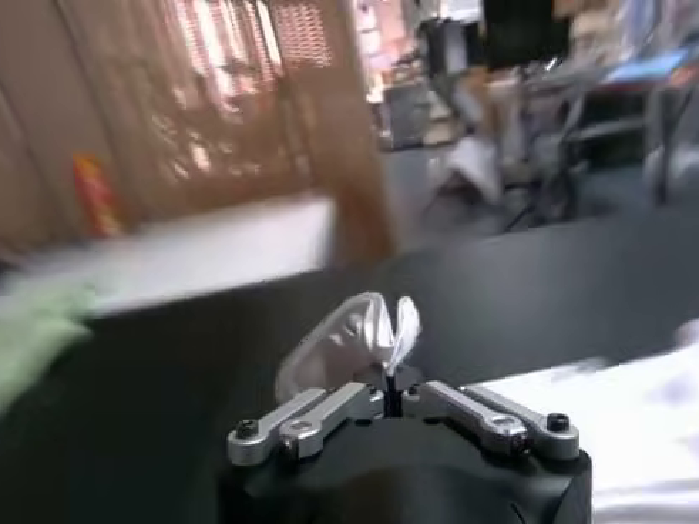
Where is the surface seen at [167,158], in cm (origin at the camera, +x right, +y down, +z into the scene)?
(-50.6, -28.7, 132.4)

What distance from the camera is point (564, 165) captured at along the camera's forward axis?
2.219 meters

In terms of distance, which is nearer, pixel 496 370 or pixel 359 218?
pixel 496 370

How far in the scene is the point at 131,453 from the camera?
1.261 ft

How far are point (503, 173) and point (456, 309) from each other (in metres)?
3.171

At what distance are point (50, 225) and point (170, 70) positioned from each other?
58.6 cm

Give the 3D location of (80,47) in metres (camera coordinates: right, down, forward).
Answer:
(-0.687, -0.547, 1.219)

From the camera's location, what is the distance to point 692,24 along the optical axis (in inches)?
92.74

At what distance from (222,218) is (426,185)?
10.900ft

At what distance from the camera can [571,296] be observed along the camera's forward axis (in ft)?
1.452

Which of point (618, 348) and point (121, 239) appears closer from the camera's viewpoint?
point (618, 348)

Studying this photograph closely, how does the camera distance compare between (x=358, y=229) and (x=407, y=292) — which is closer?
(x=407, y=292)

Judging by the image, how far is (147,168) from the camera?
1.333 meters

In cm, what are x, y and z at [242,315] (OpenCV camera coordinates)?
(-13.0, 6.5, 57.7)

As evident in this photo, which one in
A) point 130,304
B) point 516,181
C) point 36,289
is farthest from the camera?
point 516,181

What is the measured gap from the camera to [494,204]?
3325 millimetres

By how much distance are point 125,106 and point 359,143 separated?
67.1cm

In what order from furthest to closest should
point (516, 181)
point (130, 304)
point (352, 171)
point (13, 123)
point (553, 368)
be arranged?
1. point (516, 181)
2. point (13, 123)
3. point (352, 171)
4. point (130, 304)
5. point (553, 368)

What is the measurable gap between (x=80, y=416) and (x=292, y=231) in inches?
20.15

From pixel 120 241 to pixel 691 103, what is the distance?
3.305 metres

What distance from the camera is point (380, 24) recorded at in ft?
20.554

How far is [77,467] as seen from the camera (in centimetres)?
38.4

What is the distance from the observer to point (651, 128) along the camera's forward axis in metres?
3.531
